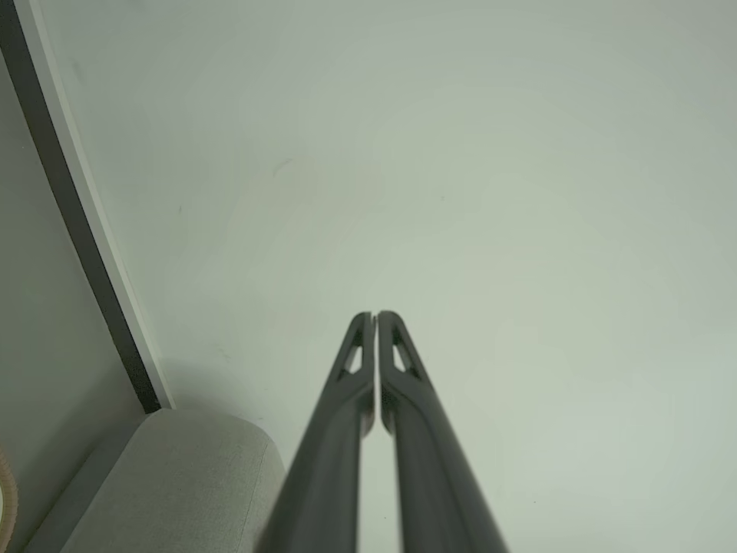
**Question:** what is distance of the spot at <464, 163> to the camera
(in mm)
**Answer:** 565 mm

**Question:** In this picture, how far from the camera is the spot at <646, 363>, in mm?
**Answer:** 729 mm

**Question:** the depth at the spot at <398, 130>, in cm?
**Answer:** 54.3 cm

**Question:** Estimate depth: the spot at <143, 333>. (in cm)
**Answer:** 70.6 cm

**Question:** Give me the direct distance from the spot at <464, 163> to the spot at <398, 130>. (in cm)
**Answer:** 10.9 cm

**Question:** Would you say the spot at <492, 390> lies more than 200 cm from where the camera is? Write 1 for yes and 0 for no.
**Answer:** 0

